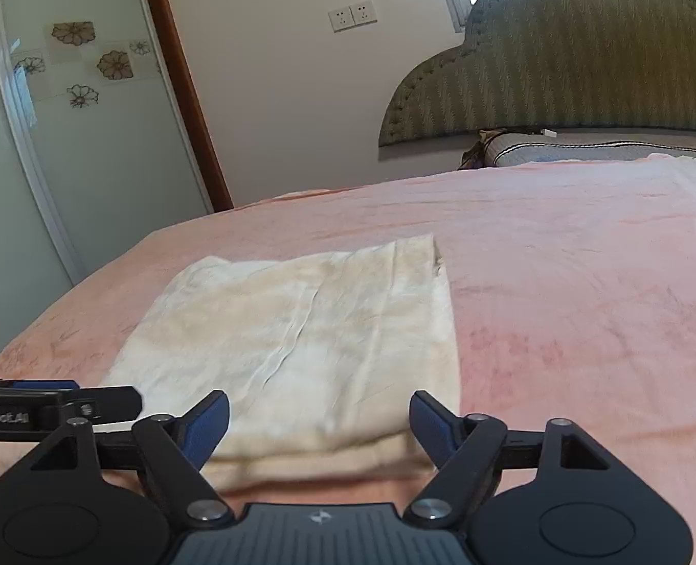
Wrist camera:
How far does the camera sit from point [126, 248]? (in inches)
approximately 44.7 inches
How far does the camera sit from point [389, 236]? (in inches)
approximately 18.9 inches
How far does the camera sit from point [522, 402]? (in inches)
approximately 7.7 inches
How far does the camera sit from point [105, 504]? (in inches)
approximately 1.9 inches
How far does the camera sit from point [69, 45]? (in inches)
approximately 33.6 inches
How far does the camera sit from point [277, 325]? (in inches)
approximately 10.7 inches
